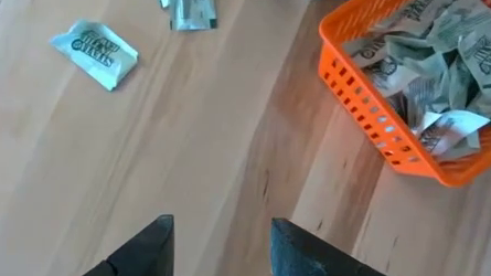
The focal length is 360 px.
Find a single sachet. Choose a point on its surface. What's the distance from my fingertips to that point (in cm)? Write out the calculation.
Where the fingertips would meet: at (227, 236), depth: about 11.0 cm
Single sachet: at (95, 53), depth: about 25.3 cm
Ahead = object depth - fingertip depth = 25.3 - 11.0 = 14.3 cm
Right of the fingertips: about -8.1 cm
Down from the fingertips: about -10.5 cm
Straight-line distance = sqrt(ahead^2 + right^2 + down^2) = sqrt(14.3^2 + (-8.1)^2 + (-10.5)^2) = 19.5 cm
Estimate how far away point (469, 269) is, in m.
0.227
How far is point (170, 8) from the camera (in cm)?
25.3
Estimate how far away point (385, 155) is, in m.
0.234
